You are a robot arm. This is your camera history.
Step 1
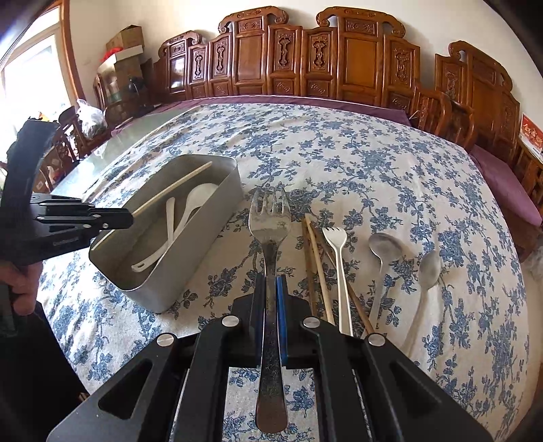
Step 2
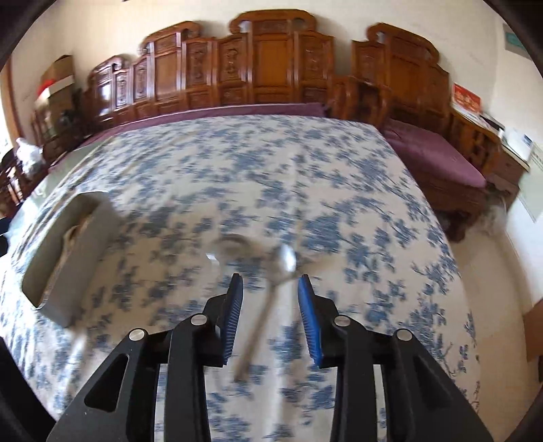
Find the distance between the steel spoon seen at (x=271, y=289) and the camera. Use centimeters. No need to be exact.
20cm

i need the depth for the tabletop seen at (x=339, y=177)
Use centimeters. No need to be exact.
33cm

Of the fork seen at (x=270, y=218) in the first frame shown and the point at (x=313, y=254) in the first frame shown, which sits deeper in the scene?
the point at (x=313, y=254) in the first frame shown

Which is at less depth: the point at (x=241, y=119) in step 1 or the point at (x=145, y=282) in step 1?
the point at (x=145, y=282) in step 1

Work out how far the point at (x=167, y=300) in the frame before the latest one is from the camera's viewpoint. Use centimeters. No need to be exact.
18cm

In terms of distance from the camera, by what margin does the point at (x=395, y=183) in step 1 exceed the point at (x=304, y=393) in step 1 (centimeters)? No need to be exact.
16cm

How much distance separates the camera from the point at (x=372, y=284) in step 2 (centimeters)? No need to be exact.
20cm

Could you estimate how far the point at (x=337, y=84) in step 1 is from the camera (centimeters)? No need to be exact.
95cm

